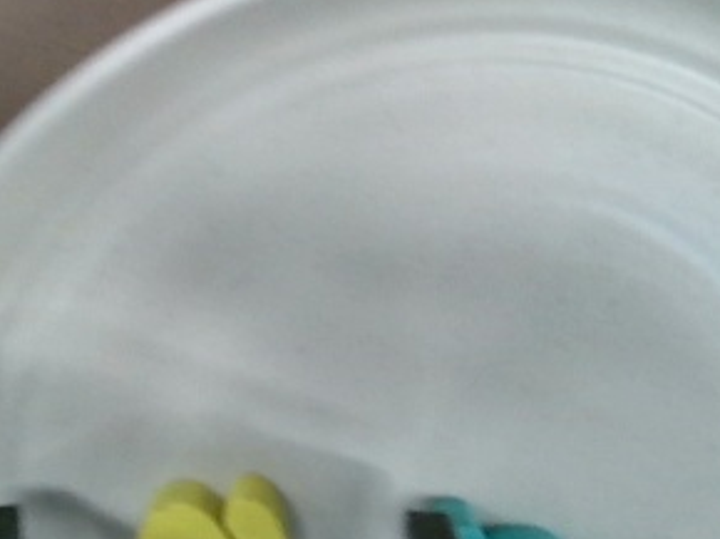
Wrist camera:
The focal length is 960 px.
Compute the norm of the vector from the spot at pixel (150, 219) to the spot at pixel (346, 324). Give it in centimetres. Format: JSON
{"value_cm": 3.6}
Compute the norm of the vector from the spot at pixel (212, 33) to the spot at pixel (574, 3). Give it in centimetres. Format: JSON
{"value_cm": 5.0}
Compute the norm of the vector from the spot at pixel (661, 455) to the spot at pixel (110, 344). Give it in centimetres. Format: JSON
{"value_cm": 9.4}
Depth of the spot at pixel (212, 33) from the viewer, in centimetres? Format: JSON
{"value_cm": 12.3}
